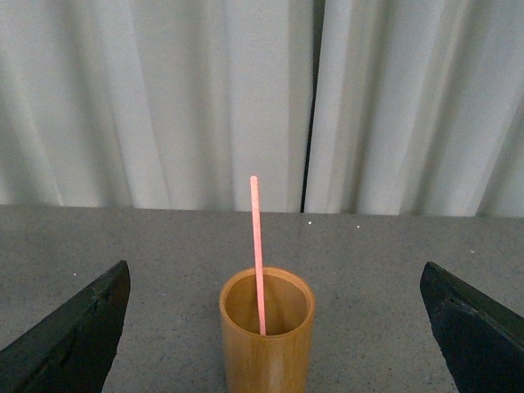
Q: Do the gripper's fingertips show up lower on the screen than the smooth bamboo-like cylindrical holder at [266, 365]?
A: no
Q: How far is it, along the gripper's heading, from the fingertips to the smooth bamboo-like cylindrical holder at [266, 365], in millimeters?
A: about 97 mm
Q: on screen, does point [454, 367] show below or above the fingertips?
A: below
